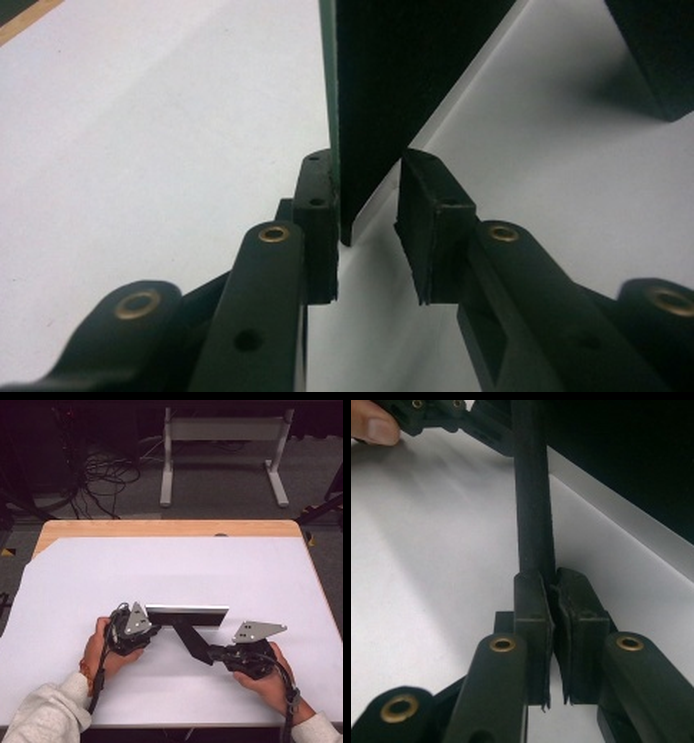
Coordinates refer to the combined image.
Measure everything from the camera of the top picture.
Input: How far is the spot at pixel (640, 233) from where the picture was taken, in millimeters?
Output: Depth: 108 mm.
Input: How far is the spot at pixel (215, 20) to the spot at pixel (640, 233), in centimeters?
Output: Estimated: 23.1 cm.
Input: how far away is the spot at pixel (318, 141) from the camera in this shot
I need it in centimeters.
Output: About 15.0 cm from the camera.
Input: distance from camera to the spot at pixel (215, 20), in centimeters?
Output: 21.2 cm or so.
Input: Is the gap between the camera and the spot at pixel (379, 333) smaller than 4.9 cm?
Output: No
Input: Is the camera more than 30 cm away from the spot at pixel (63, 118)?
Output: No
